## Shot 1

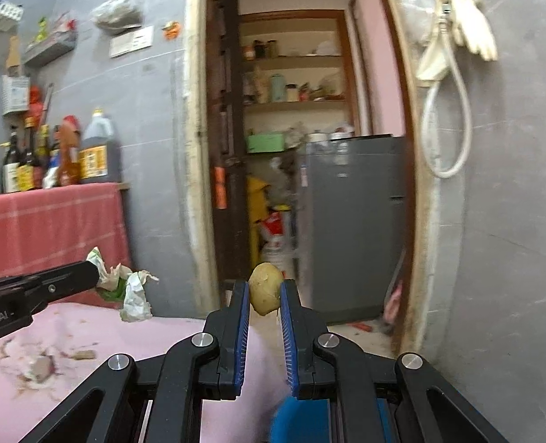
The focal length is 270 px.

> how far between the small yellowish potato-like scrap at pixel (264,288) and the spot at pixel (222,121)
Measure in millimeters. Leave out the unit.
1586
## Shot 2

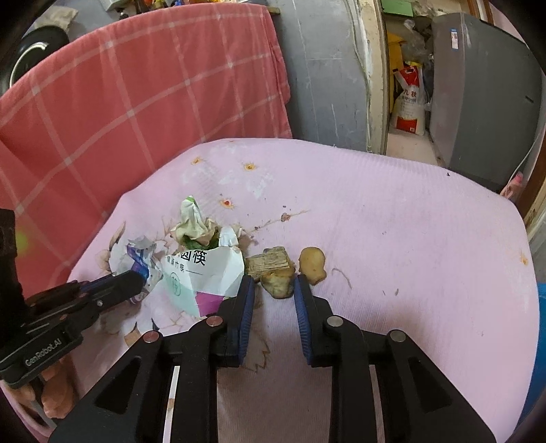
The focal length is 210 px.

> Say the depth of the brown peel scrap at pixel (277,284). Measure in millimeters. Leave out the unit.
113
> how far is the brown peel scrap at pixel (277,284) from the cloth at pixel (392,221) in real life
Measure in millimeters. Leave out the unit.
88
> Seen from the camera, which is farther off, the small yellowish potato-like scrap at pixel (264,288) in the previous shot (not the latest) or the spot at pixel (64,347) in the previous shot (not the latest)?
spot at pixel (64,347) in the previous shot (not the latest)
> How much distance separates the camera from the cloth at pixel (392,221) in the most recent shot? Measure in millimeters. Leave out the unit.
127
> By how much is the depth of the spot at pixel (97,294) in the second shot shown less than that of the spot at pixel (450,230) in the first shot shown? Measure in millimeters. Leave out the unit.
638
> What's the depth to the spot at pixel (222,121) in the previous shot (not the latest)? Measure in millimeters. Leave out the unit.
1545
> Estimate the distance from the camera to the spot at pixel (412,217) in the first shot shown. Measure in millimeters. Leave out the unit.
829
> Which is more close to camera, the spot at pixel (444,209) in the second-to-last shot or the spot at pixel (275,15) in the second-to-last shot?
spot at pixel (444,209) in the second-to-last shot
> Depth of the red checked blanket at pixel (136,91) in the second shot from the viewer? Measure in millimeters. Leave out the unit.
187
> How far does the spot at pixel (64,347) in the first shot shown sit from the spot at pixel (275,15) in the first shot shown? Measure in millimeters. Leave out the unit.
2377
